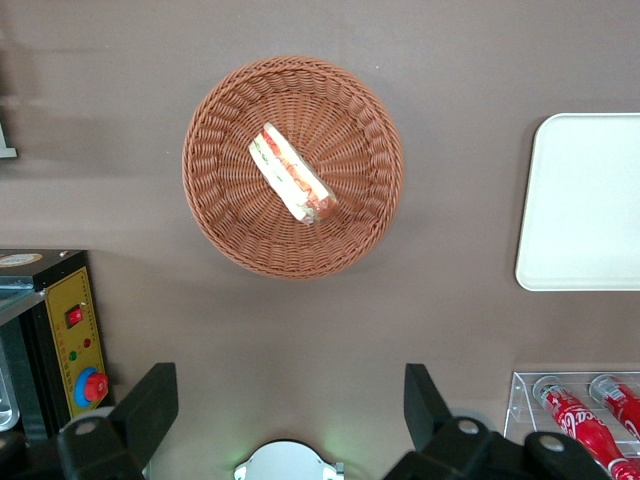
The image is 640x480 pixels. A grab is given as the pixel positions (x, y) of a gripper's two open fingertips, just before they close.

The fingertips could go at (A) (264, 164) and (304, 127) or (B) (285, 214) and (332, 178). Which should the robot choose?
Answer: B

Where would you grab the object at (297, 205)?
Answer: [[277, 203], [321, 168]]

